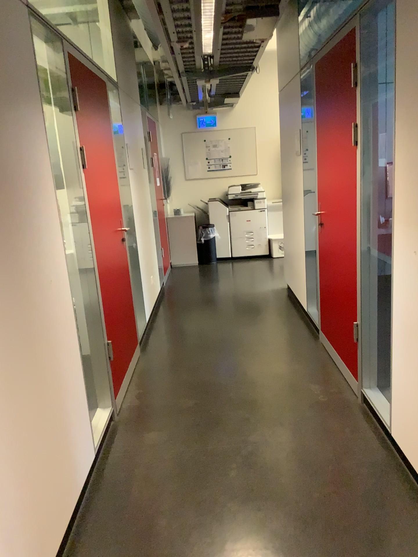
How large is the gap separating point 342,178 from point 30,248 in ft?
6.15

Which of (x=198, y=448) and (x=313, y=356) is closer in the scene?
(x=198, y=448)

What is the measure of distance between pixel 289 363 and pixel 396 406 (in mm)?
1222

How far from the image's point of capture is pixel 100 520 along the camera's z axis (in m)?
2.00

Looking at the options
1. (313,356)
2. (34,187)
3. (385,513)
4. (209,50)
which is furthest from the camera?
(313,356)

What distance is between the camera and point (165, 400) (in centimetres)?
300

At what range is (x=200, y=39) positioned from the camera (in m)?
3.04

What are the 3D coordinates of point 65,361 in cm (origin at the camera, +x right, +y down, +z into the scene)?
(-62, 39, 201)

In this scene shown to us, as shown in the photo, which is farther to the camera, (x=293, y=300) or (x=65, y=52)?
(x=293, y=300)

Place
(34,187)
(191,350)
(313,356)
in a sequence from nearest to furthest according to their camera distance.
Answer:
(34,187), (313,356), (191,350)

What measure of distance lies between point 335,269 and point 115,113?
2126 mm

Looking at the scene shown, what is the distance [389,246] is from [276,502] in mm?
1390

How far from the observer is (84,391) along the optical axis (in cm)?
238

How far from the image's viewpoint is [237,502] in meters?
2.04

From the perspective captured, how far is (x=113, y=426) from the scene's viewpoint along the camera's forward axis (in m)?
2.73

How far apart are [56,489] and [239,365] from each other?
5.98ft

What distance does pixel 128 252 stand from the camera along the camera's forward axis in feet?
12.0

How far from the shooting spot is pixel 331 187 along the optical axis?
2.99 metres

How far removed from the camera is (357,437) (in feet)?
8.01

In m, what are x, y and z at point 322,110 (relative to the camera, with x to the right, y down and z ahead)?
(0.77, -1.09, 3.14)

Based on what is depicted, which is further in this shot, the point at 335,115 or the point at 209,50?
the point at 209,50

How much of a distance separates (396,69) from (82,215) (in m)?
1.68

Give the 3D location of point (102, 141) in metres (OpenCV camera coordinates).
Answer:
(-0.70, -0.86, 3.05)
